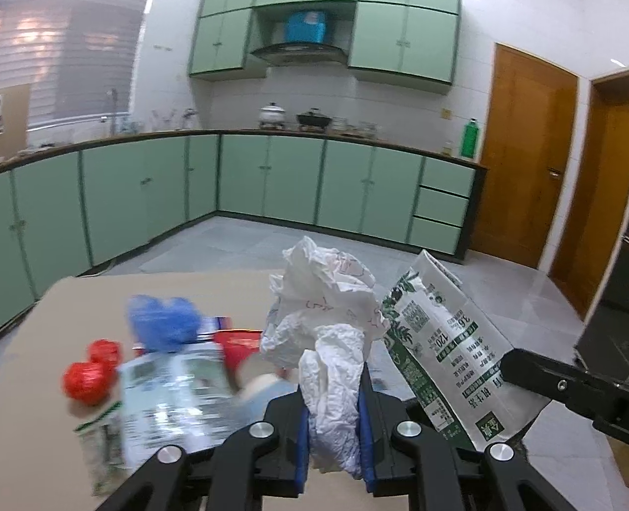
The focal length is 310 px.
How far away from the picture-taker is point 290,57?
6.992ft

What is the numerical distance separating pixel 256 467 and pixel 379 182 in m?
2.13

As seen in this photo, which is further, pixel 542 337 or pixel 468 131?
pixel 468 131

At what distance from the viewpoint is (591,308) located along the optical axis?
4.582 feet

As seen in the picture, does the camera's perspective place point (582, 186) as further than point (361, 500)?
Yes

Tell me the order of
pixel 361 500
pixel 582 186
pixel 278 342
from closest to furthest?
pixel 278 342 < pixel 361 500 < pixel 582 186

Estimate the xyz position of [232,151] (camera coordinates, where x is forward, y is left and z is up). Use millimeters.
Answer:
(2325, 671, 865)

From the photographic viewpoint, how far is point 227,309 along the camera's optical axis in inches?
16.98

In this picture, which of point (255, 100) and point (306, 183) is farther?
point (255, 100)

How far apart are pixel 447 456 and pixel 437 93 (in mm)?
2673

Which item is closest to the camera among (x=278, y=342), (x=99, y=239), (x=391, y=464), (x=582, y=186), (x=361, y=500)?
(x=391, y=464)

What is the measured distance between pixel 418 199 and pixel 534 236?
129.6cm

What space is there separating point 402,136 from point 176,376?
2527 mm

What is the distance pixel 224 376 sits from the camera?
11.14 inches

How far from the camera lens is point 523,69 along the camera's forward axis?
1.77m

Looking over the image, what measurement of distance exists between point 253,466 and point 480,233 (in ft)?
9.09

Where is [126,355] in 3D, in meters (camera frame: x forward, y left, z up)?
(0.311, 0.239, -0.116)

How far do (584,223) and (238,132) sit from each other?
10.025 ft

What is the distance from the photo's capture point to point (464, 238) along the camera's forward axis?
6.495 ft

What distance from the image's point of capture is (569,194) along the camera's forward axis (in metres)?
1.90

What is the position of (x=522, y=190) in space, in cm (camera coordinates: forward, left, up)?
(214.3, -178.2, 62.8)

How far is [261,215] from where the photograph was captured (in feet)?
8.03

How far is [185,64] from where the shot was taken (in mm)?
2204
